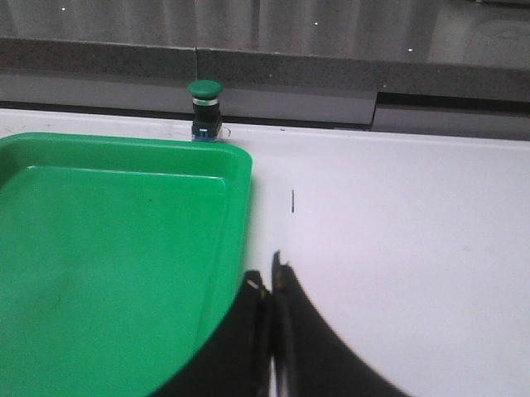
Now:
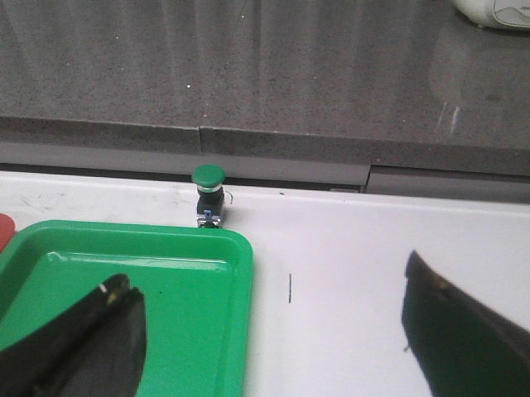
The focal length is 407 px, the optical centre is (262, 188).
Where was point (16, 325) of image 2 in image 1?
out of view
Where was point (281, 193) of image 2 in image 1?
[282, 130]
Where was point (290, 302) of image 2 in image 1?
[293, 212]
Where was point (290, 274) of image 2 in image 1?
[292, 190]
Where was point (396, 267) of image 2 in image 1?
[407, 187]
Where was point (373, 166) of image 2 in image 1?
[379, 96]
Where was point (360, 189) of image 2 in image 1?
[366, 128]
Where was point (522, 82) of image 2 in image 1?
[528, 31]
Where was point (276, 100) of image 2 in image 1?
[277, 34]
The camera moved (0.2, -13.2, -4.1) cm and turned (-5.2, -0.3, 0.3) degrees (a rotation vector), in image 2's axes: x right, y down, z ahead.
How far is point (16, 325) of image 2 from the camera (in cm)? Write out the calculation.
Same point in image 1: out of view, so can't triangulate
Depth by eye ≈ 39.5 cm
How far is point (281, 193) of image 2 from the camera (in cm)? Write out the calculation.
Same point in image 1: (282, 130)
Lens distortion: small
Without the rotation = (282, 130) rotated by (5.2, 0.3, -0.3) degrees = (284, 92)
Parallax in y = 92 - 193 = -101 px
Pixels from centre = 92 - 188 = -96 px
Depth = (focal length · move down - pixels from centre · move ahead) / parallax = (407 · (-13.2) - (-96) · (-4.1)) / (-101) = (-5372.4 - 393.6) / (-101) = -5766 / (-101) = 57.1 cm
